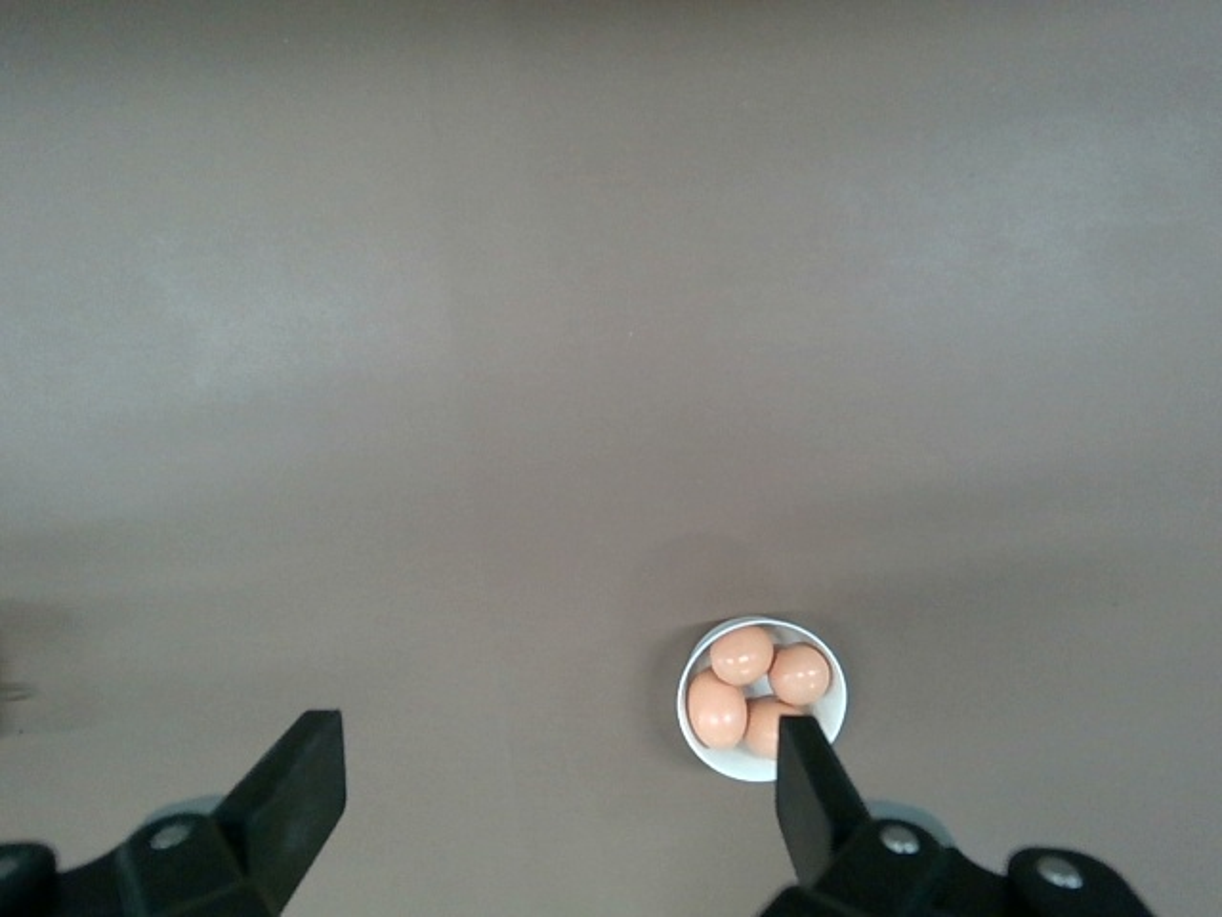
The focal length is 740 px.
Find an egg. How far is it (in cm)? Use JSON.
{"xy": [715, 702], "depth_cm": 51.3}
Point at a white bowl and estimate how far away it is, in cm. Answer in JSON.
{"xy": [736, 763], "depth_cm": 51.8}
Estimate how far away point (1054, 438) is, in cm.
54.2
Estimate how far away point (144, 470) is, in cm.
53.6
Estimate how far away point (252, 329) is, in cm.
52.6
